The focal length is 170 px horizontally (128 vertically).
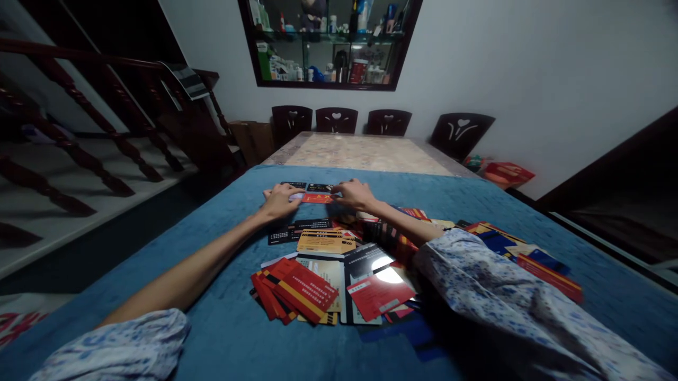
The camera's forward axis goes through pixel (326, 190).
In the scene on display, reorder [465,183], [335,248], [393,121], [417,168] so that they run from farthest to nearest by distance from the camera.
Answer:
[393,121] > [417,168] > [465,183] > [335,248]

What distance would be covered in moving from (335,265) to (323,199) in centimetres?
23.8

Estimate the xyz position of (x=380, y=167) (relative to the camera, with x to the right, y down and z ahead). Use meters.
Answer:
(0.233, -0.135, 0.721)

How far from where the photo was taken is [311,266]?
285 mm

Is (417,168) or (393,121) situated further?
(393,121)

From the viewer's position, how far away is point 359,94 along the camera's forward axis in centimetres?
156.3

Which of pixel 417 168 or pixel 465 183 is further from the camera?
pixel 417 168

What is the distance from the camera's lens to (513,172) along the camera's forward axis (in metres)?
1.635

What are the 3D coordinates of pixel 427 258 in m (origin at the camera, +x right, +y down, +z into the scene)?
(0.140, 0.124, 0.231)

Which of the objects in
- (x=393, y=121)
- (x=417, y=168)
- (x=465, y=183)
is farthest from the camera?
(x=393, y=121)

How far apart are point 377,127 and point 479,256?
1769mm

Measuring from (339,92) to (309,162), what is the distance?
1349mm

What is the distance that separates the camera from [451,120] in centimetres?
154.2

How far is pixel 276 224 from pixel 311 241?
0.104m

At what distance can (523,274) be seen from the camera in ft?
0.592

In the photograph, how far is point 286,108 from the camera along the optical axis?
165.5 centimetres

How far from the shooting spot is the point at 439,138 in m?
1.632

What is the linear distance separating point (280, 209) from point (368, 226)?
0.653 ft

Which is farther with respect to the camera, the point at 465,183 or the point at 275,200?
the point at 465,183

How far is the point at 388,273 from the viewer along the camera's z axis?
0.273m

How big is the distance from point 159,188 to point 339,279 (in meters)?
1.481

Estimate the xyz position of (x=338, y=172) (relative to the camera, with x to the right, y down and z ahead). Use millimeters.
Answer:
(46, -98, 655)

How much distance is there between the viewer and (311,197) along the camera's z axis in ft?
1.595
